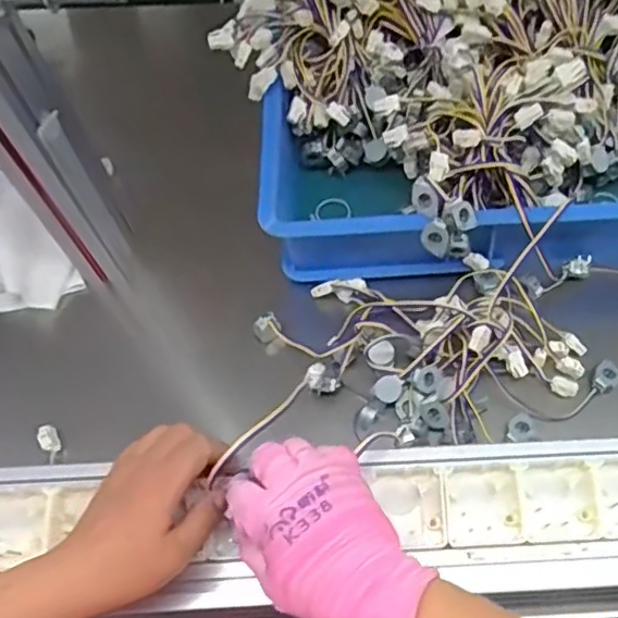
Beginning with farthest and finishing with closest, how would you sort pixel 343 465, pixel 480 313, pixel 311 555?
pixel 480 313 > pixel 343 465 > pixel 311 555

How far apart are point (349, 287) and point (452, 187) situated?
5.46 inches

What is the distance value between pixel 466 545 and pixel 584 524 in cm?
8.0

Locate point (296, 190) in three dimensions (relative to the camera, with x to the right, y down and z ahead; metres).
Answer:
(-0.008, -0.123, 0.731)

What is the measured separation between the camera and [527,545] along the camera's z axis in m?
0.39

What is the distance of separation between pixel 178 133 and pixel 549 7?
25.68 inches

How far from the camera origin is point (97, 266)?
0.71 metres

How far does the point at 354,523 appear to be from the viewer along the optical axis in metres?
0.35

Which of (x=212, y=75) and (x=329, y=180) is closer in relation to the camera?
(x=329, y=180)

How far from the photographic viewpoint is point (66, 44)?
3.230 ft

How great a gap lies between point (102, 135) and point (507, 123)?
0.73 m

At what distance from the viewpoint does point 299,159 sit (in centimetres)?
74.4

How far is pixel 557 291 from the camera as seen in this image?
0.68 m

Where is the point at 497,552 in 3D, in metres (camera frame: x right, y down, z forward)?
(0.121, 0.157, 0.391)

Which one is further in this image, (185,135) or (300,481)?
(185,135)

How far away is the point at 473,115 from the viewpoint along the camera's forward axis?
599 mm

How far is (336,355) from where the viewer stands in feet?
2.02

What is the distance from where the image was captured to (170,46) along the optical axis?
3.432ft

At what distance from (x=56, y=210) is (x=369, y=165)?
0.31m

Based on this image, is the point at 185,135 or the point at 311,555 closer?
the point at 311,555

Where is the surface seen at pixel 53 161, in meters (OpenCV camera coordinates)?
(-0.206, -0.118, 0.610)

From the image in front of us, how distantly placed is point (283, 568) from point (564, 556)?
0.18 meters

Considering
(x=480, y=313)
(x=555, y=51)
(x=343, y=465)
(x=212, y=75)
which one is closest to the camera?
(x=343, y=465)
